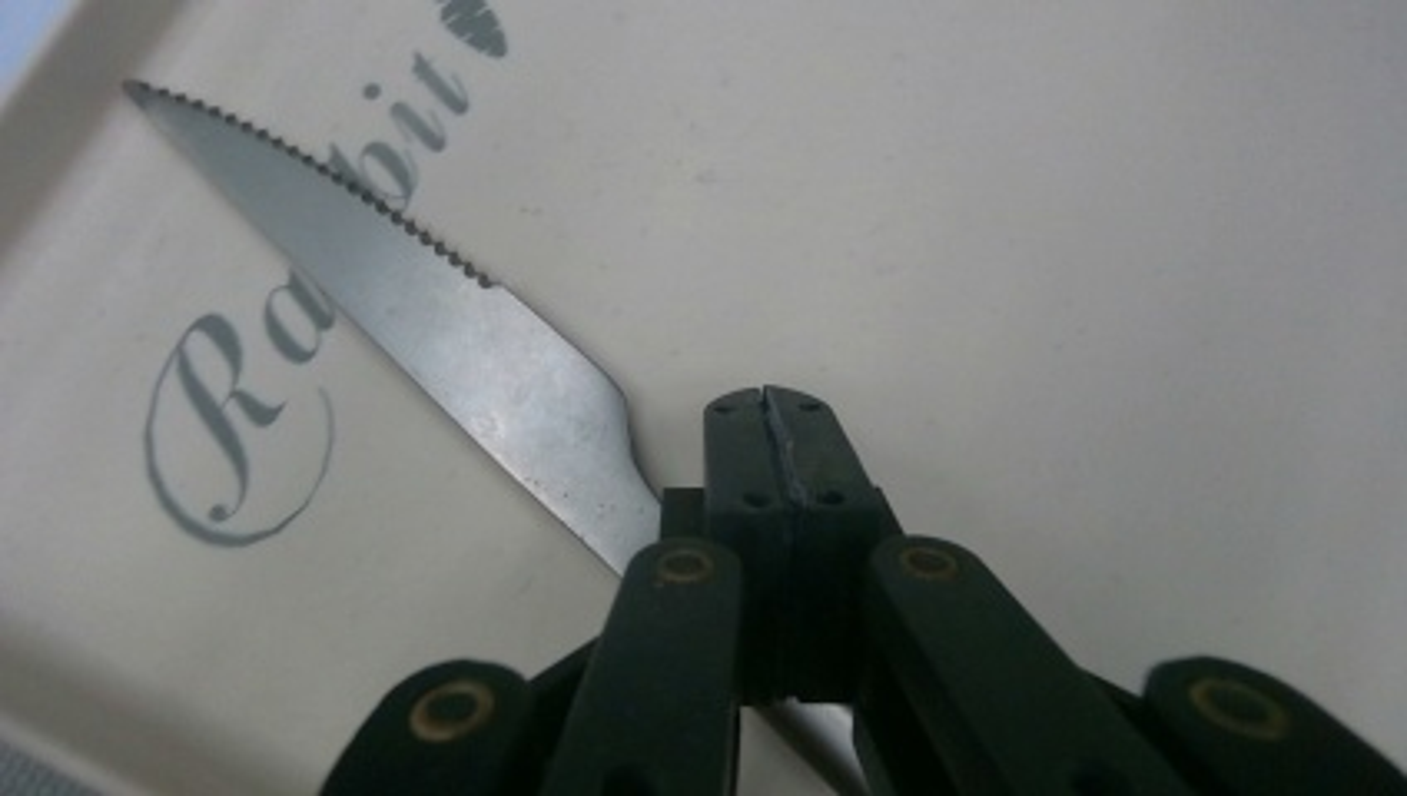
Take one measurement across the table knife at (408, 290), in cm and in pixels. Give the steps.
Real size ≈ 1.9 cm
Endpoints: (368, 334), (448, 250)
Apparent size = sqrt((448 - 368)^2 + (334 - 250)^2) = 116 px
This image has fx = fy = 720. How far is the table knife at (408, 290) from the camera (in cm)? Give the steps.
Depth = focal length * real size / apparent size = 720 * 1.9 / 116 = 11.8 cm
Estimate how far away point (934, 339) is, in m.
0.118
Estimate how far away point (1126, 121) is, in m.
0.126
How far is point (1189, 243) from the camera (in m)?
0.122
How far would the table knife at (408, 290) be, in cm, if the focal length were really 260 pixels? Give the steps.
Depth = focal length * real size / apparent size = 260 * 1.9 / 116 = 4.3 cm
